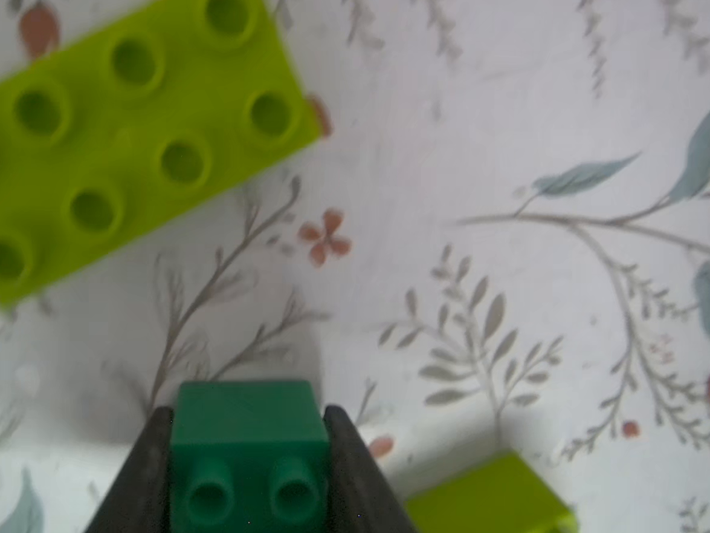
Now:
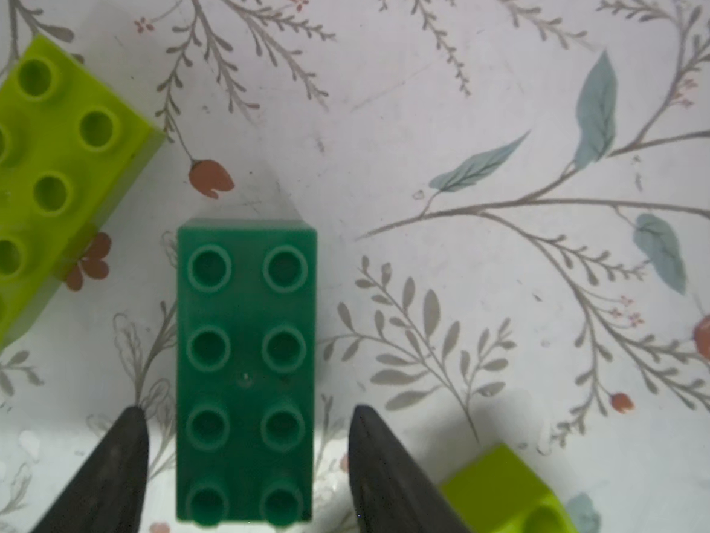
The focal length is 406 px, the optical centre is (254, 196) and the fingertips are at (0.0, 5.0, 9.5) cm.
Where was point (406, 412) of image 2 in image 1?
[442, 409]
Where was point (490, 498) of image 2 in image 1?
[507, 505]
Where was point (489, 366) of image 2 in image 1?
[530, 378]
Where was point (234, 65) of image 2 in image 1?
out of view
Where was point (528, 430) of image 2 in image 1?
[545, 442]
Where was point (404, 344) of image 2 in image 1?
[460, 343]
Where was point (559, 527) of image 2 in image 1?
out of view
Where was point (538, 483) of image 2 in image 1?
[555, 501]
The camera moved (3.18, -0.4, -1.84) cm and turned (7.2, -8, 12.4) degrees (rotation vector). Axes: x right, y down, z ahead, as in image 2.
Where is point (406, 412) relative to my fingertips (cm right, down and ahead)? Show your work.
Match in image 1: (442, 409)
Lens distortion: small
Without the rotation = (442, 409) rotated by (-7.2, 8, -12.4) degrees = (591, 441)
Parallax in x = 591 - 406 = 185 px
Pixels from centre = 591 - 254 = 337 px
Depth = (focal length × move right - pixels from centre × move ahead) / parallax = (406 × 3.18 - 337 × (-1.84)) / 185 = (1291.08 - (-620.08)) / 185 = 1911.16 / 185 = 10.3 cm
Right of the camera ≈ 3.9 cm
Down from the camera ≈ 5.1 cm
Offset = (right, down, depth) - fingertips = (3.9, 5.1, 10.3) - (0.0, 5.0, 9.5) = (3.9, 0.1, 0.8) cm
Between the fingers? maybe
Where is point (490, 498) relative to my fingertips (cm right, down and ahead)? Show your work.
Match in image 1: (507, 505)
Lens distortion: small
Without the rotation = (507, 505) rotated by (-7.2, 8, -12.4) degrees = (716, 556)
Parallax in x = 716 - 490 = 226 px
Pixels from centre = 716 - 254 = 462 px
Depth = (focal length × move right - pixels from centre × move ahead) / parallax = (406 × 3.18 - 462 × (-1.84)) / 226 = (1291.08 - (-850.08)) / 226 = 2141.16 / 226 = 9.5 cm
Right of the camera ≈ 5.6 cm
Down from the camera ≈ 6.6 cm
Offset = (right, down, depth) - fingertips = (5.6, 6.6, 9.5) - (0.0, 5.0, 9.5) = (5.6, 1.6, 0.0) cm
Between the fingers? no
